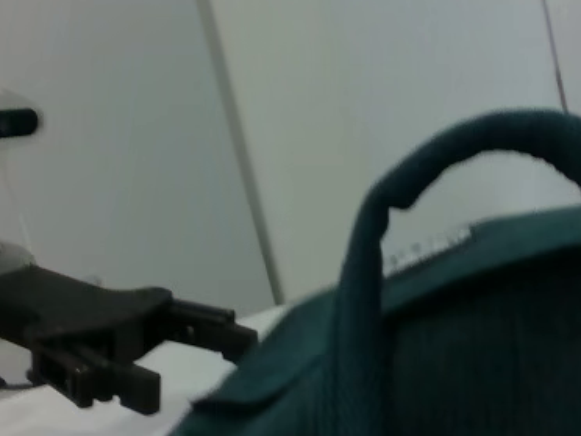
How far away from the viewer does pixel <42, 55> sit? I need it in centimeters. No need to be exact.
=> around 144 cm
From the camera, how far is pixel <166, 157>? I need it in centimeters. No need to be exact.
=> around 150 cm
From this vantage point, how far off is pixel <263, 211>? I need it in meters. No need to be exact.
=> around 1.51 m
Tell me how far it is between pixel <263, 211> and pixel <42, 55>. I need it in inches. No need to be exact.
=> around 16 in
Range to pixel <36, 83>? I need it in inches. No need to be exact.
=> around 57 in
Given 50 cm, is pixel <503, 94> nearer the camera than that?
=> no
